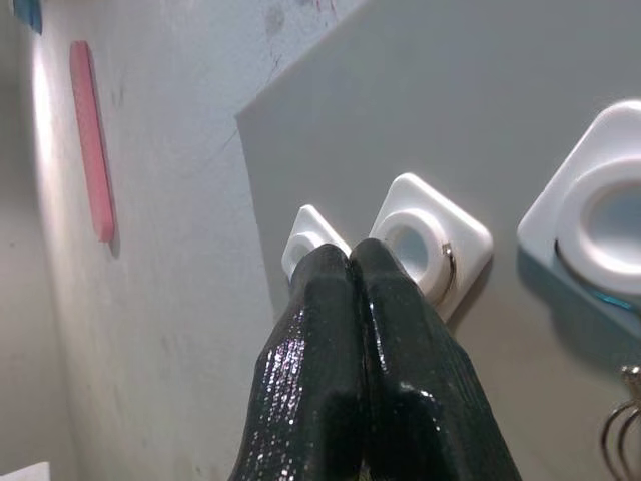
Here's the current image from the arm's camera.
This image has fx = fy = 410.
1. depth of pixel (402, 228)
Approximately 13.2 cm
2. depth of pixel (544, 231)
Approximately 9.8 cm
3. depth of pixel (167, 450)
Approximately 43.5 cm
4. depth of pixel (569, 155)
Approximately 9.2 cm
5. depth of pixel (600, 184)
Approximately 8.4 cm
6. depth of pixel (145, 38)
Approximately 34.2 cm
